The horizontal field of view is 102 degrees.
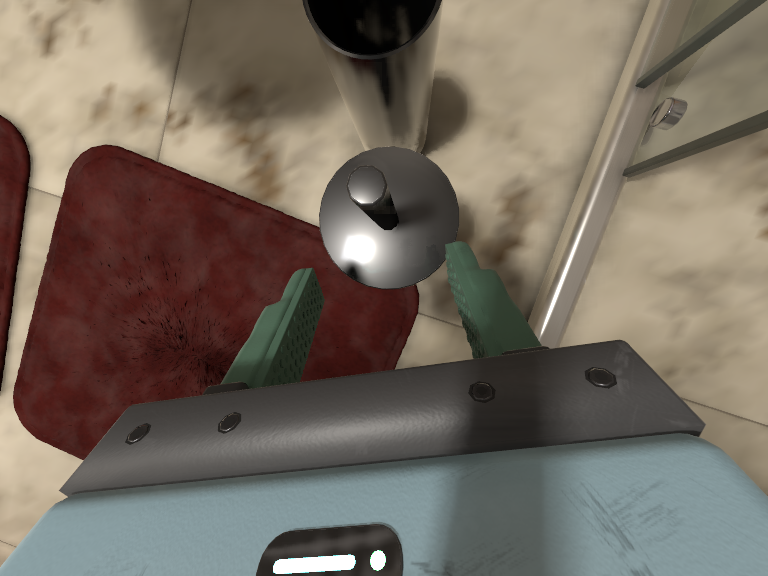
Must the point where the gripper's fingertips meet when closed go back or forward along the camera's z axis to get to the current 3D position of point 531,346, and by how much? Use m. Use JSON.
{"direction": "back", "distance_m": 0.072}

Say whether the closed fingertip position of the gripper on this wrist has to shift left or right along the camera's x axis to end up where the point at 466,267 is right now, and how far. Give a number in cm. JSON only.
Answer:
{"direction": "right", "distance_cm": 3.3}

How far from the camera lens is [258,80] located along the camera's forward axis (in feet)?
1.391

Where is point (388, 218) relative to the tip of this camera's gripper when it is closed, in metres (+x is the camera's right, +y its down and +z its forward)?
(0.003, -0.025, -0.008)

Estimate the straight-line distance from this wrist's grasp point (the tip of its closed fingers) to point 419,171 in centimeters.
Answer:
7.6

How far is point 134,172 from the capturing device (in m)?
0.441

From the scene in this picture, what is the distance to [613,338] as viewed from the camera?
418 millimetres

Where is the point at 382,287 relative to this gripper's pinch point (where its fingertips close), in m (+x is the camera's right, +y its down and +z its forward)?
(0.000, 0.007, 0.045)

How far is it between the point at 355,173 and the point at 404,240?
96mm

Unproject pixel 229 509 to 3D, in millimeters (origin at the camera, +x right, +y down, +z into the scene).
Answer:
(-24, 34, 48)

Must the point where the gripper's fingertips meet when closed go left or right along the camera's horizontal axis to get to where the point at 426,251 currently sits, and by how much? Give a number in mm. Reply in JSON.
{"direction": "right", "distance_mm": 28}

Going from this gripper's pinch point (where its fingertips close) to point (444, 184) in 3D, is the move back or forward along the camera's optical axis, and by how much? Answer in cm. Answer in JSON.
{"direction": "forward", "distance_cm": 3.5}

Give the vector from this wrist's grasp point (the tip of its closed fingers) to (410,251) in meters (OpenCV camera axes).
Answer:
(0.018, -0.016, 0.041)

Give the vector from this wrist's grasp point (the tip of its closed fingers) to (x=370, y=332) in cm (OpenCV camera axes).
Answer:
(-1.8, 6.9, 28.0)

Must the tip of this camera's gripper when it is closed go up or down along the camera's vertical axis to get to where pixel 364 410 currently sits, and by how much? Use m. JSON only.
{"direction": "down", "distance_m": 0.031}

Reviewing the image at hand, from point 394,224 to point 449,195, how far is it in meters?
0.040

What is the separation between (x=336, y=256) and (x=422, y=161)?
0.078m

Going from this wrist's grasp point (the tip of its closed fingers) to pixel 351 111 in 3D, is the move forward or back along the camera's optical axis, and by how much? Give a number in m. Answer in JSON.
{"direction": "forward", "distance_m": 0.130}

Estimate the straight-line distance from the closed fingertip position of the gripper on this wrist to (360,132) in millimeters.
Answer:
237

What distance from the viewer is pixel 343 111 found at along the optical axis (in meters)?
0.418
